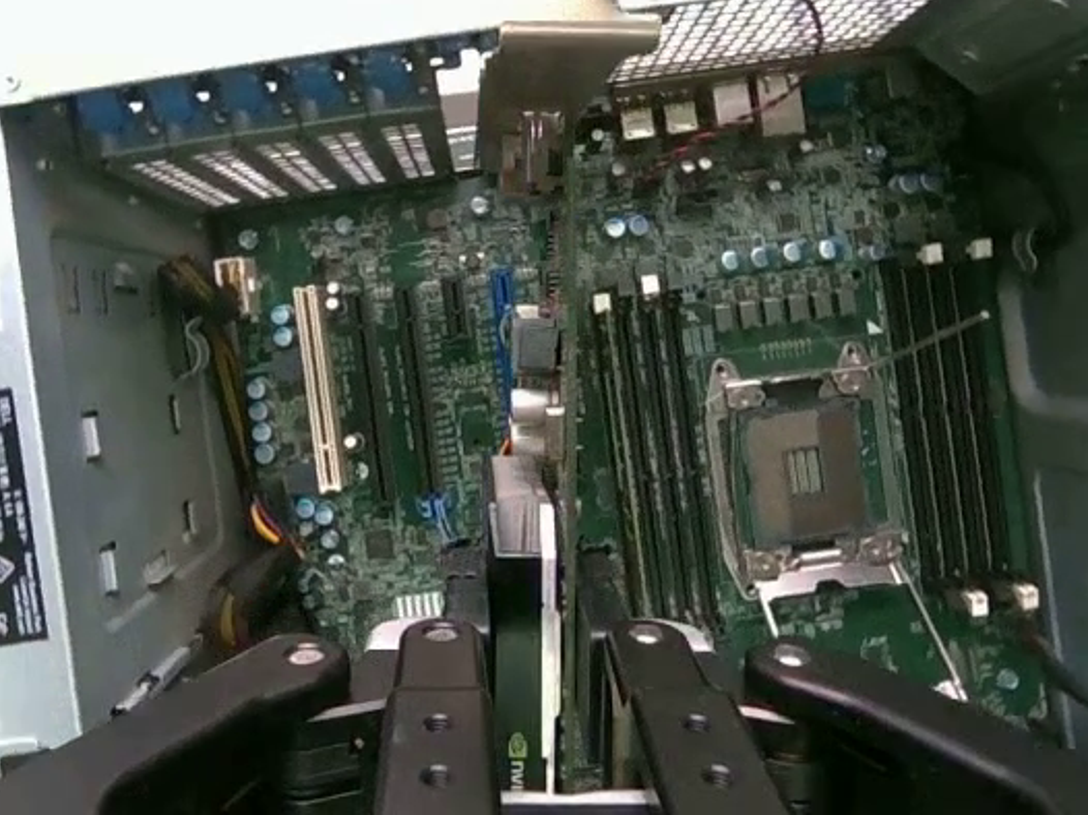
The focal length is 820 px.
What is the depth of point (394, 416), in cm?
34.6
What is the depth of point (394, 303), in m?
0.346
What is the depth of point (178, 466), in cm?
28.9
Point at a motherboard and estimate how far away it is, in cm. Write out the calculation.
Location: (766, 255)
Edge pixels: (265, 490), (1006, 384)
Span in the image = sqrt((1006 - 265)^2 + (490 - 384)^2) = 749 px
True span ≈ 31.6 cm
Depth = focal length * true span / span in the image = 820 * 31.6 / 749 = 34.6 cm
